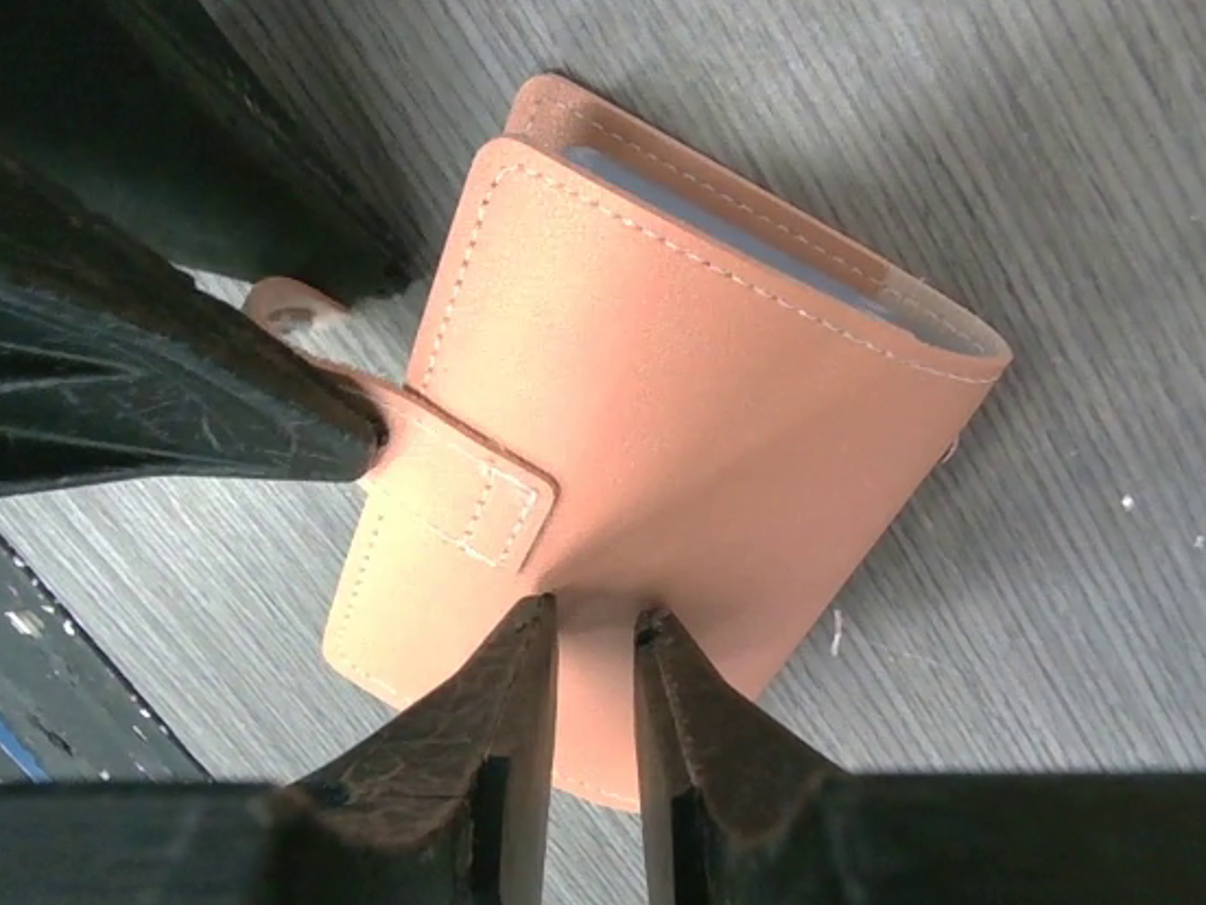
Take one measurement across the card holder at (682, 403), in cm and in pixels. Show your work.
True span ≈ 6.9 cm
Opposite edges: (414, 354), (834, 593)
Span in pixels = √((834 - 414)² + (593 - 354)²) = 483 px
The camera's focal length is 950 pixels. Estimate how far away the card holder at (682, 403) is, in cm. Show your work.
Depth = focal length · true span / span in pixels = 950 · 6.9 / 483 = 13.6 cm
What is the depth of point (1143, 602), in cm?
14.5
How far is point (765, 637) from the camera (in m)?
0.147
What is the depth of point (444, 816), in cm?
6.5
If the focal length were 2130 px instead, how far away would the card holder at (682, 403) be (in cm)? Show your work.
Depth = focal length · true span / span in pixels = 2130 · 6.9 / 483 = 30.4 cm
